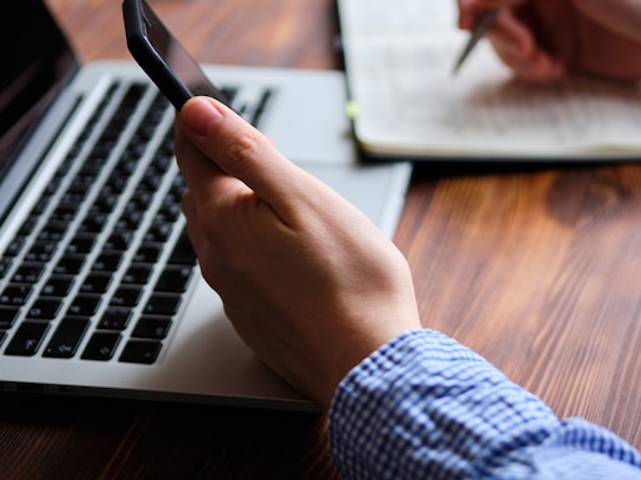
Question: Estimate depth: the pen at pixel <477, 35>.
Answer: Estimated at 0.83 m.

